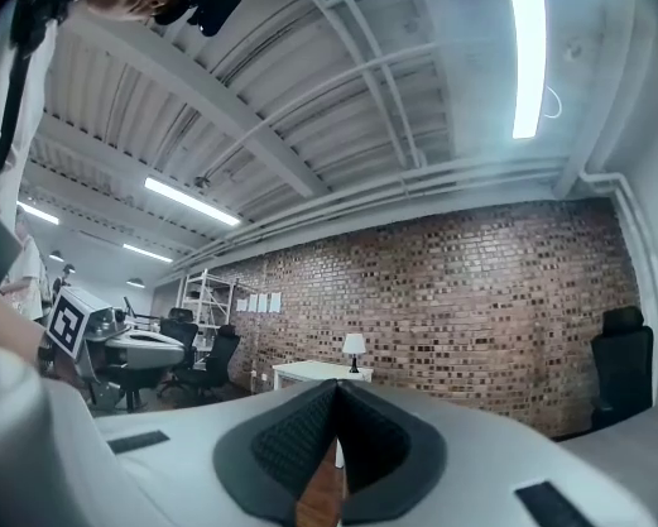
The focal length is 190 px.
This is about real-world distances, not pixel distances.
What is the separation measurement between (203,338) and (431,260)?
12.026ft

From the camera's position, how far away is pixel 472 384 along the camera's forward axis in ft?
3.778

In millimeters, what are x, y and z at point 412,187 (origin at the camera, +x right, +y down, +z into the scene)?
(790, -740, 1676)

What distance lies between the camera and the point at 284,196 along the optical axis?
8.414 feet

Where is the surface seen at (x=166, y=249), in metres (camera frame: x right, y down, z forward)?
(-4.358, -0.449, 4.240)

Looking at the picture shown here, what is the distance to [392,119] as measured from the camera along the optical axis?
1.299m

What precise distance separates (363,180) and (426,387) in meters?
2.326

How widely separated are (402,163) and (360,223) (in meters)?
0.855

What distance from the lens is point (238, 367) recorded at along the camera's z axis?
104.25 inches

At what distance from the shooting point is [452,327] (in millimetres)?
1412

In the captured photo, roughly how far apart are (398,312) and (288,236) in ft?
6.376

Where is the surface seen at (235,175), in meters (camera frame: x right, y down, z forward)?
(-1.166, -1.116, 2.164)

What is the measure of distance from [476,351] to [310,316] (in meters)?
1.790

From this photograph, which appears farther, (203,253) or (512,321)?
(203,253)

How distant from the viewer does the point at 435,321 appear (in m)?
1.511

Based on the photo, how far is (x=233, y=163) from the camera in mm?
1988

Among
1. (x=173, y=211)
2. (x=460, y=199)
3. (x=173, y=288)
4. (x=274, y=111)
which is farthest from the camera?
(x=173, y=288)

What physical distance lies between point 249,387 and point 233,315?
1.264m

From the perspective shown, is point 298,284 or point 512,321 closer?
point 512,321

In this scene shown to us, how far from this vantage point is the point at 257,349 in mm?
2533

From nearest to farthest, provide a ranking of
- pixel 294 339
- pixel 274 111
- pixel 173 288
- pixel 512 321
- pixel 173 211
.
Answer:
pixel 512 321
pixel 274 111
pixel 294 339
pixel 173 211
pixel 173 288

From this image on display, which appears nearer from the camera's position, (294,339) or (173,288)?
(294,339)

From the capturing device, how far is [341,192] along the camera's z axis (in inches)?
75.29
